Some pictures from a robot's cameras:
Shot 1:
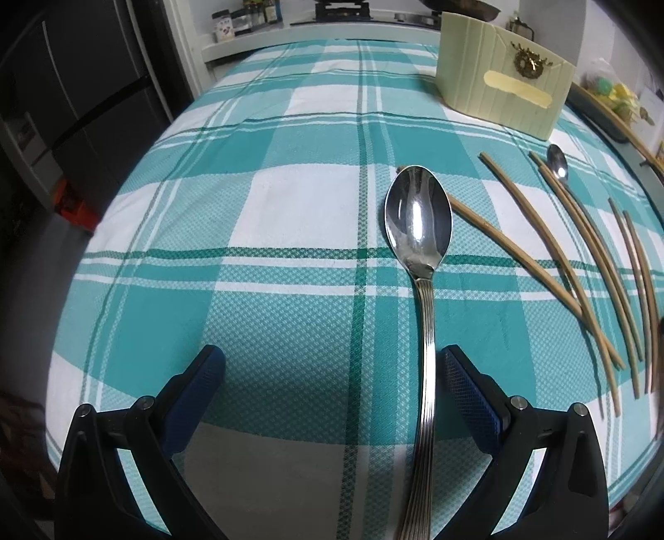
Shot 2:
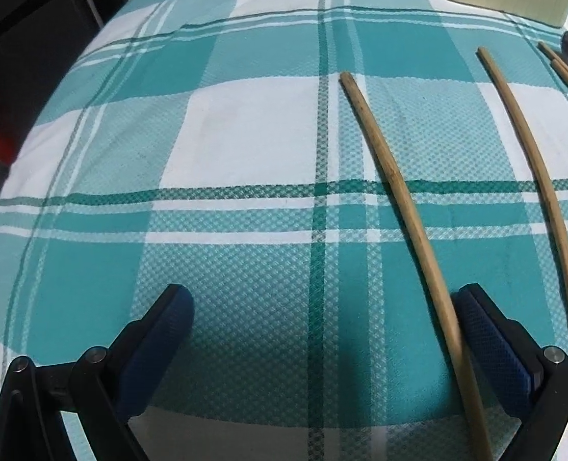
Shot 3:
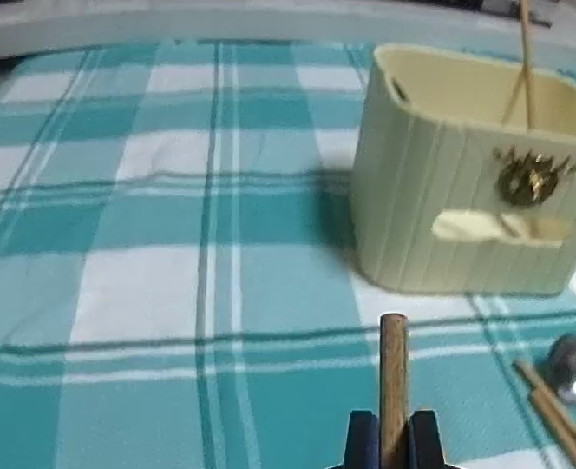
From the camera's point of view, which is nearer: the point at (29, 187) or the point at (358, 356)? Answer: point at (358, 356)
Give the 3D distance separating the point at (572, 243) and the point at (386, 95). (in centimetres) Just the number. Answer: 15.5
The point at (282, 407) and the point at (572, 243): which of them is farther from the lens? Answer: point at (572, 243)
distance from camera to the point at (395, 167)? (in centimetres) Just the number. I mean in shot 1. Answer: 17.2
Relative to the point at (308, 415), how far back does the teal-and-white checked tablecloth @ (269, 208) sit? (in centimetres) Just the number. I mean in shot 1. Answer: 6.0
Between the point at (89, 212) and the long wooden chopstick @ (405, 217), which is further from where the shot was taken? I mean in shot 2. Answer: point at (89, 212)
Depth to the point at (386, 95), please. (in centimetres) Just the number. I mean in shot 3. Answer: 29.7
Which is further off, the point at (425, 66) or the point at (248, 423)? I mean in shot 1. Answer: point at (425, 66)
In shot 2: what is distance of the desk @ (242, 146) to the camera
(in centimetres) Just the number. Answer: 14.9
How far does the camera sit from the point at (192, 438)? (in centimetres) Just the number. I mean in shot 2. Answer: 9.6
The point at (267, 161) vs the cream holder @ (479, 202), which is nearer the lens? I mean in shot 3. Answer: cream holder @ (479, 202)
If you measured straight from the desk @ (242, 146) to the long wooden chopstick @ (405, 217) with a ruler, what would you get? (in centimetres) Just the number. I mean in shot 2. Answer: 8.3
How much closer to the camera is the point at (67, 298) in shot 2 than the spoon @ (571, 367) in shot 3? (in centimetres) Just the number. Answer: 14.0
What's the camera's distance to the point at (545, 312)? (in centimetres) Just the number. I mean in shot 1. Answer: 11.0
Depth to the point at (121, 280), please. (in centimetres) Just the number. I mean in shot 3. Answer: 33.2
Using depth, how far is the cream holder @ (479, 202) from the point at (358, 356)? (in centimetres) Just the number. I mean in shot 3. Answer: 11.2
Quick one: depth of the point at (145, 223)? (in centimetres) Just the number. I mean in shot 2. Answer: 14.0
